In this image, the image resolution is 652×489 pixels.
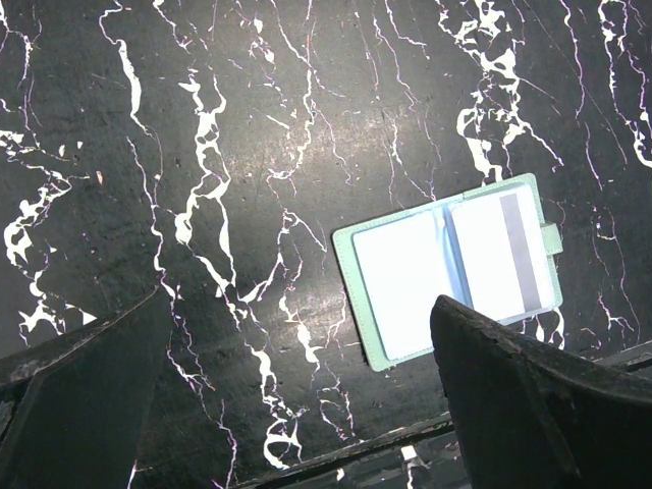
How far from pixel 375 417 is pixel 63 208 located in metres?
0.260

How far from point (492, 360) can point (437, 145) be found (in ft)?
0.808

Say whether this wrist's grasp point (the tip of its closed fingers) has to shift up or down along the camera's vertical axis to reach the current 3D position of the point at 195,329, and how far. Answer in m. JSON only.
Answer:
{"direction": "down", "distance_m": 0.039}

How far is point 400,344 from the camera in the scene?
320 mm

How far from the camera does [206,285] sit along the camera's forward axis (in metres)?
0.297

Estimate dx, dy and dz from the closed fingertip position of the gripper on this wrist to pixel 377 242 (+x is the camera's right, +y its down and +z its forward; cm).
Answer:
(4.6, -2.0, 16.6)

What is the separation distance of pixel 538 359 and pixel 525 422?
1.3 cm

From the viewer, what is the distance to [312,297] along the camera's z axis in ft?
1.021

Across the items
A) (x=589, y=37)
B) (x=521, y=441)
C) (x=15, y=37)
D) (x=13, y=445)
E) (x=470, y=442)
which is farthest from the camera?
(x=589, y=37)

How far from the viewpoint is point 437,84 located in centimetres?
32.3

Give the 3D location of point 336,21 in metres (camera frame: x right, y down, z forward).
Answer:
(0.007, -0.155, 0.307)

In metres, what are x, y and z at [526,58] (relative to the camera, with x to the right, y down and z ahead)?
(0.149, -0.139, 0.335)

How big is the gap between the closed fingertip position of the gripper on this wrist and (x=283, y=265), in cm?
15.9

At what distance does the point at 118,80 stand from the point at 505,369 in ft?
0.946

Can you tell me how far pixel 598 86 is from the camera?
13.65 inches

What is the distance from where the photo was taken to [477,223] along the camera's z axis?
318 mm

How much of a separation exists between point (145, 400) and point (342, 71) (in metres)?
0.257

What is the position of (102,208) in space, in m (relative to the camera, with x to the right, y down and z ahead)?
(-0.148, -0.024, 0.283)

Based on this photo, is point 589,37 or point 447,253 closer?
point 447,253

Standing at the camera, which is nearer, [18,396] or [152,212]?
[18,396]

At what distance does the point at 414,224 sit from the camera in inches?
12.52

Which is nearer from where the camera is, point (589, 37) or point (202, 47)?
point (202, 47)

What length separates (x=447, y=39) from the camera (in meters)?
0.323

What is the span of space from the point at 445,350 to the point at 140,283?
0.730ft

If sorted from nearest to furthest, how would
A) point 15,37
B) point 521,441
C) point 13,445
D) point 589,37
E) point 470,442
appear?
point 13,445
point 521,441
point 470,442
point 15,37
point 589,37

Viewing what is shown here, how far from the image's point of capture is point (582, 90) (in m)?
0.344

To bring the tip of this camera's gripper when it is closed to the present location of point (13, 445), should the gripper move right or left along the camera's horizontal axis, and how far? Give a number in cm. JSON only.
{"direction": "left", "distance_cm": 4.1}
